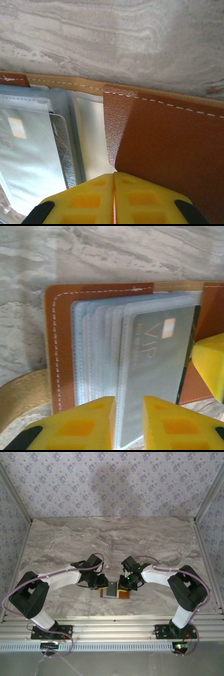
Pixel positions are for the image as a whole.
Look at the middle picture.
I need the approach-axis distance from the fingertips to the silvery card seen at (157, 357). [inches]
=> 1.0
I need the approach-axis distance from the fingertips to the card holder seen at (62, 341). [inches]
=> 0.6
Horizontal and vertical move so the jaws point at the card holder seen at (62, 341)? [inches] Positive means right and up.
=> [-1.3, +1.0]
Sideways, where's the tan strap seen at (5, 403) compared to the fingertips? [inches] Positive means right.
=> -2.2
Compute the up-down displacement of the tan strap seen at (5, 403) from the gripper's pointing axis in the end effector's frame. [inches] Positive means up.
=> +0.1
In the left-right direction, how far is the silvery card seen at (157, 357) from the fingers? [inches] Use signs: + is right.
=> +0.6
Tell me how far into the scene the tan strap seen at (5, 403) sits, measured from the camera. [inches]
=> 3.6
